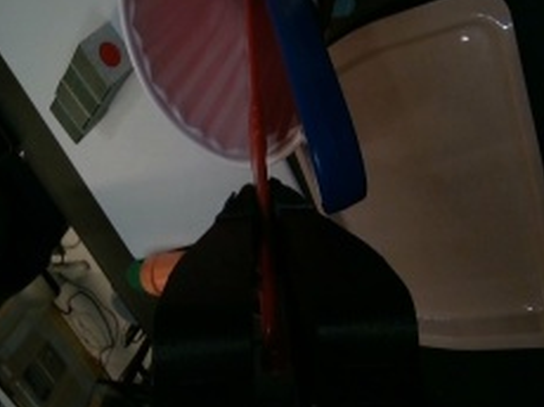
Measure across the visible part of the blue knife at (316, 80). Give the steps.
Actual size ≈ 1.3 cm
Edges: (291, 88), (334, 76)
Size in pixels = sqrt((334 - 291)^2 + (88 - 76)^2) = 45 px
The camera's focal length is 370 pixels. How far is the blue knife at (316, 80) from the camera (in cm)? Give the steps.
Distance from the camera = focal length * actual size / size in pixels = 370 * 1.3 / 45 = 10.7 cm
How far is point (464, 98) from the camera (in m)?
0.234
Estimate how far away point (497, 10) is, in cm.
20.3
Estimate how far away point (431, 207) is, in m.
0.279
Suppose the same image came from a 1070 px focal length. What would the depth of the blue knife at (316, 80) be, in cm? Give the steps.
Distance from the camera = focal length * actual size / size in pixels = 1070 * 1.3 / 45 = 30.9 cm
